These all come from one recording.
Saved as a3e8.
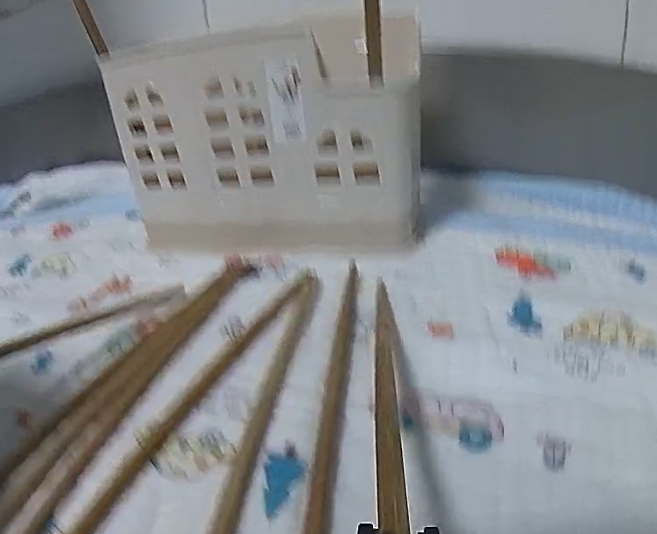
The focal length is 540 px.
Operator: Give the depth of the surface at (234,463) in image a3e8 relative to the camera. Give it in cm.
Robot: approx. 19.7 centimeters
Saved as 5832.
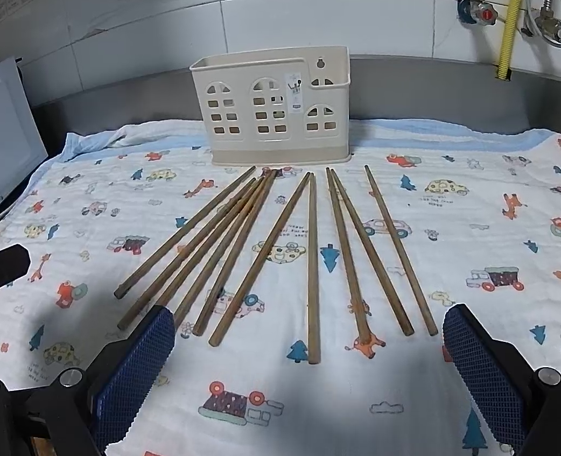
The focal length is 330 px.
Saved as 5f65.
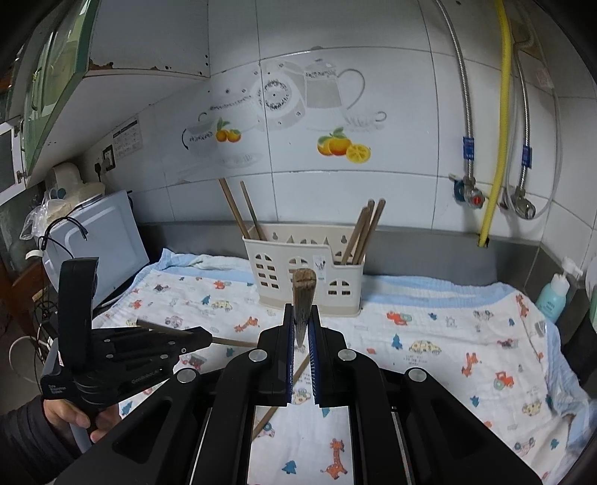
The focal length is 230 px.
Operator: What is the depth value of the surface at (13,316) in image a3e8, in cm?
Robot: approx. 32.8 centimeters
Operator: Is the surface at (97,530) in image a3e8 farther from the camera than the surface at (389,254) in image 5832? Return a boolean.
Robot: false
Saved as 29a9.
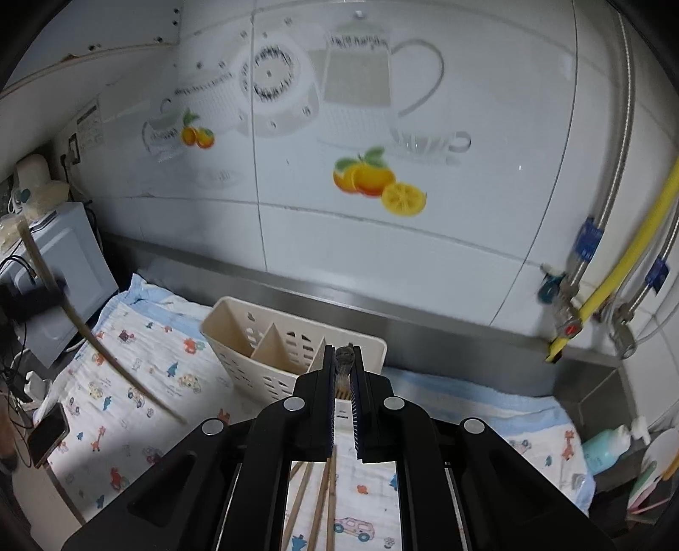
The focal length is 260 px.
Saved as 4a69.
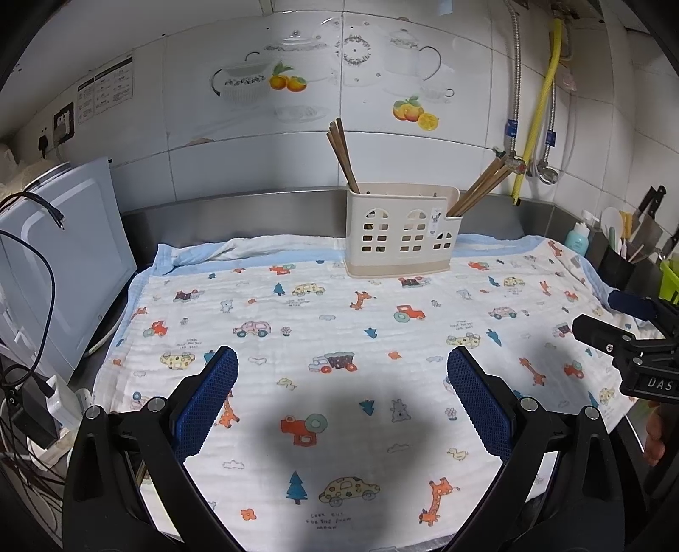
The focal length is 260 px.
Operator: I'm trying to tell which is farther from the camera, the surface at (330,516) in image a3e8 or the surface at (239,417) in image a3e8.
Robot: the surface at (239,417) in image a3e8
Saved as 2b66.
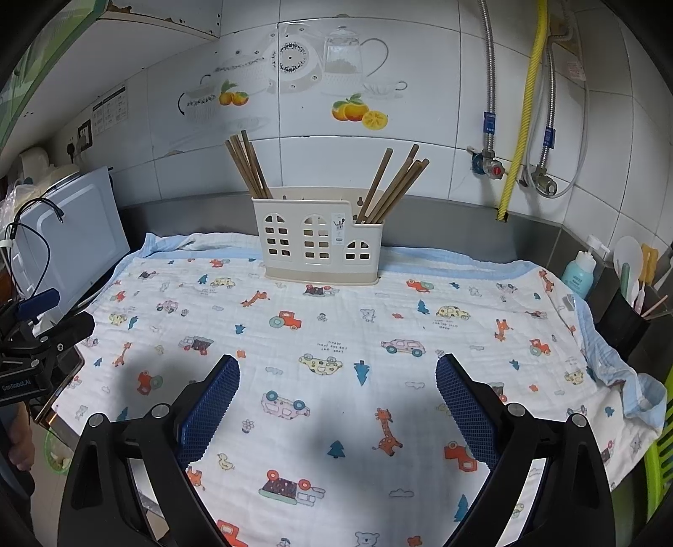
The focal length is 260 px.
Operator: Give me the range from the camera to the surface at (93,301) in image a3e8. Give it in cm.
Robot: approx. 32.5 centimeters
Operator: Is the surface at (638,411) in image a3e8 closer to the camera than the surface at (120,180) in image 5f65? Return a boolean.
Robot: true
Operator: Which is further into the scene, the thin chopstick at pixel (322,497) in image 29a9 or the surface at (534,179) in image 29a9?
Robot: the thin chopstick at pixel (322,497) in image 29a9
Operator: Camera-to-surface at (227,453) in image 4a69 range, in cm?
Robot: approx. 18.6 centimeters
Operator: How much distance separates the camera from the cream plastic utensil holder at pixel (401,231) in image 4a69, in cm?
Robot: approx. 39.0 centimeters
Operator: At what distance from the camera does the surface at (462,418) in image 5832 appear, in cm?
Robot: approx. 17.0 centimeters
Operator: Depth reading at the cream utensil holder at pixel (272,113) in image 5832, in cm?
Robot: approx. 38.8 centimeters
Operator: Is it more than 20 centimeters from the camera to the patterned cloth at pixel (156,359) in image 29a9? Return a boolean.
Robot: true
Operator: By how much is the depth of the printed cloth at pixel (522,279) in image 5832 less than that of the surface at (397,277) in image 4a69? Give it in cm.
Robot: 19.0 centimeters
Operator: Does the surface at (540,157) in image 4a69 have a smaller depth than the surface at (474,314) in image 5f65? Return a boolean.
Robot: false
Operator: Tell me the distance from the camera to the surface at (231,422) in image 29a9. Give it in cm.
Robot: approx. 30.9 centimeters
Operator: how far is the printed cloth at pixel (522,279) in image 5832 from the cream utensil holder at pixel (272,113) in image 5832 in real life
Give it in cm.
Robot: approx. 33.3 centimeters
